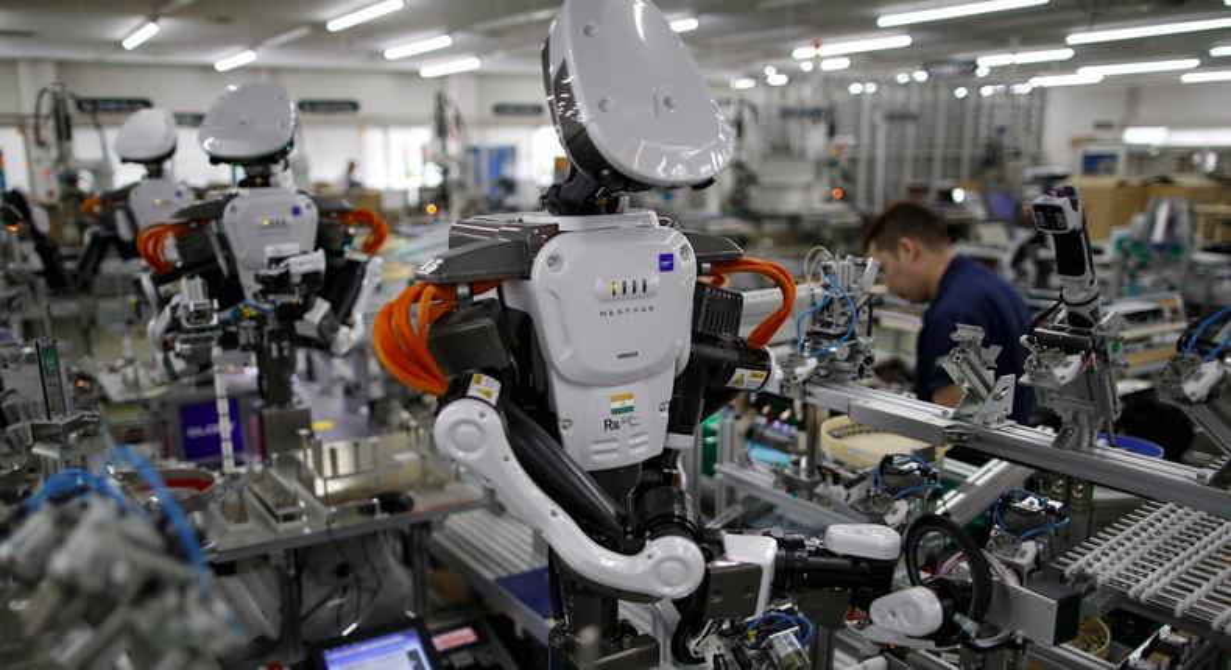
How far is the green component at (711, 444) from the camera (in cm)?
402.0
